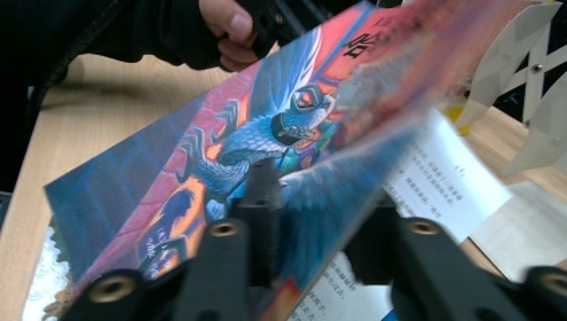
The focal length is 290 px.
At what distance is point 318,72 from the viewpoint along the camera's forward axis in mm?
146

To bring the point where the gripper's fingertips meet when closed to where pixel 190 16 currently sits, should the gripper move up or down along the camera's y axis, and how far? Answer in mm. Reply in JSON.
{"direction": "up", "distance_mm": 136}

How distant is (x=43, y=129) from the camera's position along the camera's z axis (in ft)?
0.967

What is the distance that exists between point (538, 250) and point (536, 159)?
3.98 inches

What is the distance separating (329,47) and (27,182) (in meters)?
0.267

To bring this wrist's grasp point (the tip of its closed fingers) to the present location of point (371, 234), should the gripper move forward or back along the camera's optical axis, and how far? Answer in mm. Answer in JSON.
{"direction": "back", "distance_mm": 35}

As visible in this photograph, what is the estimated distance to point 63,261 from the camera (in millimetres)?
197

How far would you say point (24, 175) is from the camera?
0.247 meters

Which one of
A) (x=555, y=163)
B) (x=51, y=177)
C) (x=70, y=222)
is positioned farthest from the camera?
(x=555, y=163)

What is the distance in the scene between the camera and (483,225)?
10.26 inches

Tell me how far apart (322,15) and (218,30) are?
0.298 ft

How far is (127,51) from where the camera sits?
0.312 m

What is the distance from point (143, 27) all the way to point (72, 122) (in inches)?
5.04

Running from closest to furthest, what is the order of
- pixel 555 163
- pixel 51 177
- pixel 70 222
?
pixel 70 222 < pixel 51 177 < pixel 555 163

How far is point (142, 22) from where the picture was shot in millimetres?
276

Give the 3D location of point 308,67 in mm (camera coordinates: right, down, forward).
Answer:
(13, -47, 147)

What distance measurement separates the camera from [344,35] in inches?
5.83

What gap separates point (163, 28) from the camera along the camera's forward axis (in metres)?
0.277

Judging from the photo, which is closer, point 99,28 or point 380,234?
point 380,234

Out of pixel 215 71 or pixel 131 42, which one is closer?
pixel 131 42

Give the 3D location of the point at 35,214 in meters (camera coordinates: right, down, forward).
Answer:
(-0.189, 0.041, 0.221)

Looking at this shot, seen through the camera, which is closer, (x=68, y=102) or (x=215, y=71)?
(x=68, y=102)

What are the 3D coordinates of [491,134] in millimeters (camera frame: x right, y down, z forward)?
(278, -35, 385)

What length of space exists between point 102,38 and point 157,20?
0.064 metres

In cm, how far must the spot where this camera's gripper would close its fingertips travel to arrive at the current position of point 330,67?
6.3

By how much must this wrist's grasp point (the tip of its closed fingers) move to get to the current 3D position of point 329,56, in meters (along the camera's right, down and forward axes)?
(0.015, -0.059, 0.035)

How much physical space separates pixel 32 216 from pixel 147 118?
14.5cm
